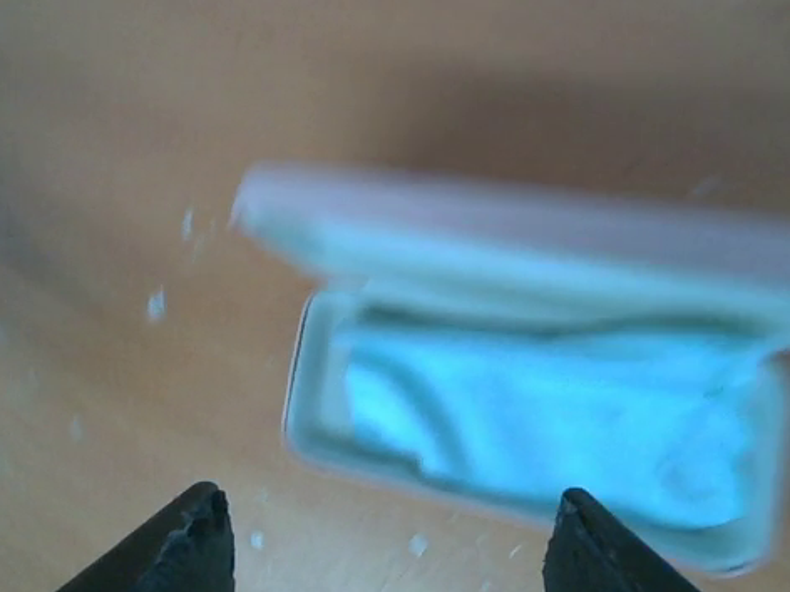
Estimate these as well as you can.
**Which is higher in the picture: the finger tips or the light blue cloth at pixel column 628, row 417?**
The light blue cloth at pixel column 628, row 417.

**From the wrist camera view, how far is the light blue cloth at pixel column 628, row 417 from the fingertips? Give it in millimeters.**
145 mm.

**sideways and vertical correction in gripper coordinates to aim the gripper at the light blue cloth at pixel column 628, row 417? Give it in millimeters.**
Right: 79 mm and down: 65 mm.

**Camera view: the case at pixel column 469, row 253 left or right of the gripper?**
Right.

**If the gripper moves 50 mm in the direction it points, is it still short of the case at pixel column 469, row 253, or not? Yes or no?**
Yes.

